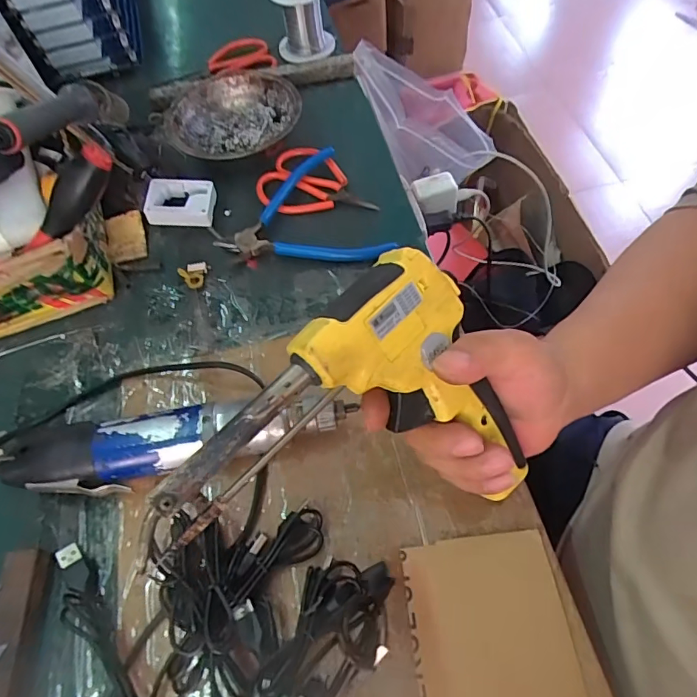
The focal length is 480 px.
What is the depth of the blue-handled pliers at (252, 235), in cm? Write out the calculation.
Edge pixels: (215, 245), (336, 163)
Actual span across the line of sight ≈ 13.2 cm
Span in pixels = √((336 - 215)² + (245 - 163)²) = 146 px
Depth = focal length × actual span / span in pixels = 480 × 13.2 / 146 = 43.4 cm
